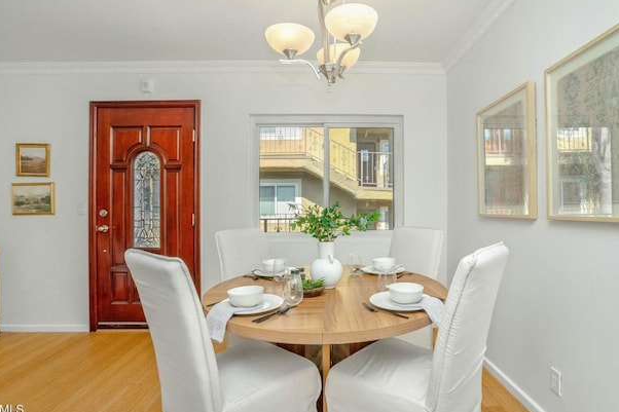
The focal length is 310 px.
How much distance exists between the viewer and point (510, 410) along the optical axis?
175 cm

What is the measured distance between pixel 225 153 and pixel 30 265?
84.0 inches

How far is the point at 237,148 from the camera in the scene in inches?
117

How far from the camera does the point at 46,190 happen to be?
2941mm

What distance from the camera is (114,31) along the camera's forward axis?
2.42 m

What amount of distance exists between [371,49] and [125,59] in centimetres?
223

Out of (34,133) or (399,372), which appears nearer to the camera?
(399,372)

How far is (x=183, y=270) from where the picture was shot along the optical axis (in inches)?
38.6

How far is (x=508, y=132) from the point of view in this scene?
6.49ft

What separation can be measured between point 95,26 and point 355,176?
243 centimetres

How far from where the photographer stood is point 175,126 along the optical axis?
2.96 meters

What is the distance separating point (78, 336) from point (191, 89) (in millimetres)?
2499

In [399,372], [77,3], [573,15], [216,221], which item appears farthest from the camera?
[216,221]

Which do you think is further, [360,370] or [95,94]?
[95,94]

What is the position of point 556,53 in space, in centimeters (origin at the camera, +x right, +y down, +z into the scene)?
(124, -76, 158)

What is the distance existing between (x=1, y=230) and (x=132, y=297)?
4.56 feet

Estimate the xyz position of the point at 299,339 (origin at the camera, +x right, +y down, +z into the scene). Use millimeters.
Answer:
(-33, 458, 1060)

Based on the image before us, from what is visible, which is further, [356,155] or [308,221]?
[356,155]

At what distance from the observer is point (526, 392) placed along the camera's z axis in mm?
1776

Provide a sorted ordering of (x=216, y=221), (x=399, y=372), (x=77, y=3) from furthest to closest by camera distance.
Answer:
1. (x=216, y=221)
2. (x=77, y=3)
3. (x=399, y=372)

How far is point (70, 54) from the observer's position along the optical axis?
9.16 feet

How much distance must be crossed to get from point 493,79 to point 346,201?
5.12 ft

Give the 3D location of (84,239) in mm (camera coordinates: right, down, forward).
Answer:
(-2129, 323, 2944)
